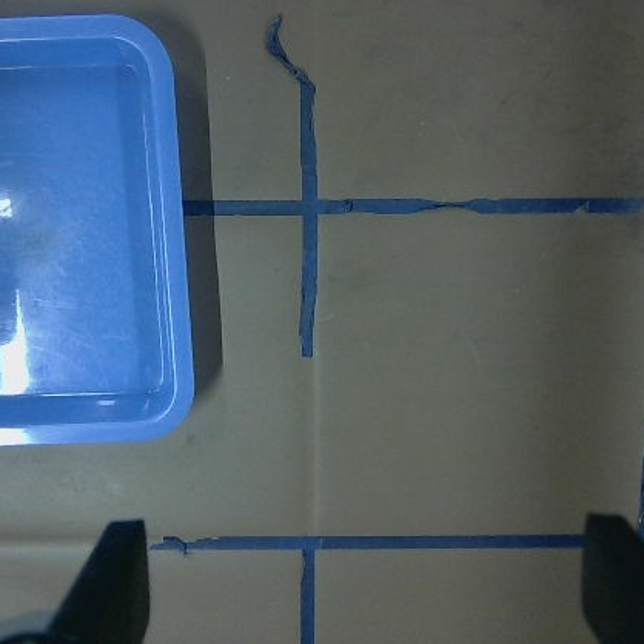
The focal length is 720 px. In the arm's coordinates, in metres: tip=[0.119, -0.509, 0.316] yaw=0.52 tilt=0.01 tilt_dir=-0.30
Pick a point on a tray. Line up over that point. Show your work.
Tray: pixel (16, 142)
Where the gripper would land: (325, 306)
Offset right in the image ≈ -0.197 m
Offset up in the image ≈ 0.111 m
Image right, in the arm's axes = (cos(yaw), sin(yaw)) = (cos(0.52), sin(0.52)) = (0.868, 0.497)
Image up, in the arm's axes = (-sin(yaw), cos(yaw)) = (-0.497, 0.868)
Move = offset right × image right + offset up × image up = -0.197 × (0.868, 0.497) + 0.111 × (-0.497, 0.868) = (-0.226, -0.002) m
Goal = tip + move = (0.119, -0.509) + (-0.226, -0.002) = (-0.107, -0.511) m
Length of the move = √((-0.226)² + (-0.002)²) = 0.226 m
Lined up to begin with (within 0.02 m)? 0.226 ≥ 0.02, so no
